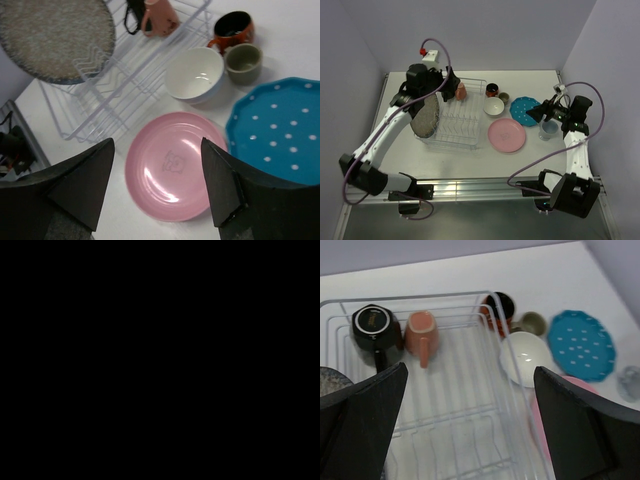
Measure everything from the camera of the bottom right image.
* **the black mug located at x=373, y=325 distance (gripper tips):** 24.1 cm
